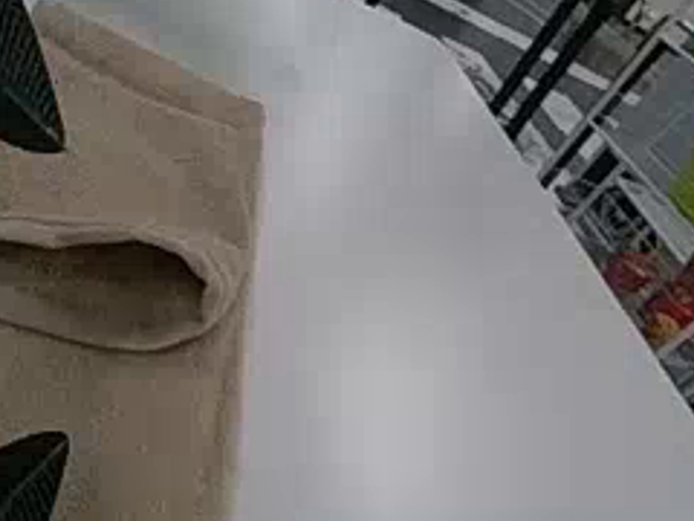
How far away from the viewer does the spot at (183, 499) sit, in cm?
22.7cm.
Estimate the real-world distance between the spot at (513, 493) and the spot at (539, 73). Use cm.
514.4cm.
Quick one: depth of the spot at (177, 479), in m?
0.233m.
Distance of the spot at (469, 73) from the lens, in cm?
425.2cm.
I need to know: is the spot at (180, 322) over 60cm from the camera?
No.
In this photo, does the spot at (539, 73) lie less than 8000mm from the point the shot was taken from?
Yes.
